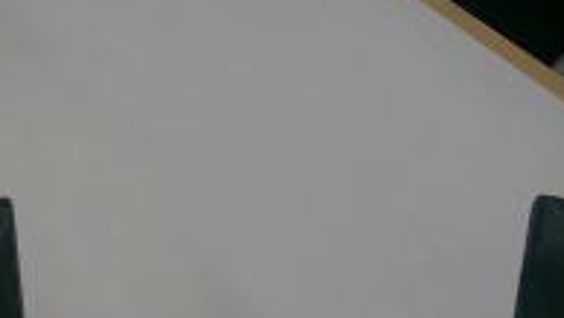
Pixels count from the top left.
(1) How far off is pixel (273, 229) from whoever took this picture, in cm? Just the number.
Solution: 23.1
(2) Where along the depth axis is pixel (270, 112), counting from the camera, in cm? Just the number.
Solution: 28.6
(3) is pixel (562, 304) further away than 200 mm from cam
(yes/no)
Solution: No.
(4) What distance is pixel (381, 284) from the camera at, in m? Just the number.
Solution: 0.232
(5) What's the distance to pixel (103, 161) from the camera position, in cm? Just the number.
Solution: 22.1
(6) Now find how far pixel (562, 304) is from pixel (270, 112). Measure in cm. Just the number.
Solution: 20.6
